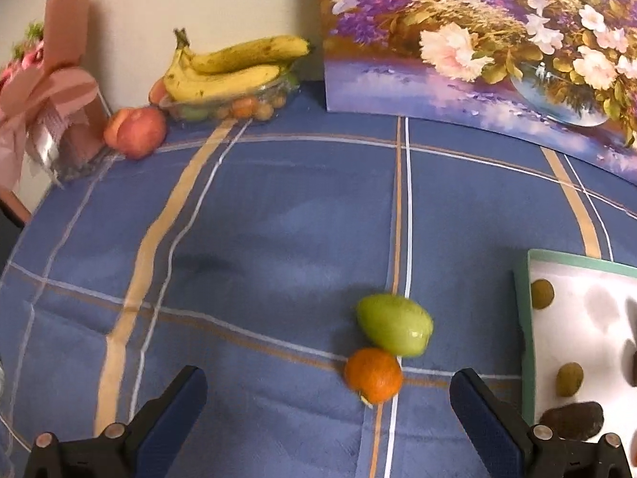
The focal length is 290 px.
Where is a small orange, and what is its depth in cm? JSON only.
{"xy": [373, 374], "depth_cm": 16.1}
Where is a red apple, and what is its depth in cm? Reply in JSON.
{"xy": [136, 131], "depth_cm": 29.2}
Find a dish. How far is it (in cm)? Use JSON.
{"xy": [219, 111], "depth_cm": 32.6}
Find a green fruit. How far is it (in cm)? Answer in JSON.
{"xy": [394, 330], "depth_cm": 17.0}
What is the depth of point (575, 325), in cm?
18.1
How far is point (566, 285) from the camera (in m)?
0.196
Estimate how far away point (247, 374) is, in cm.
19.3
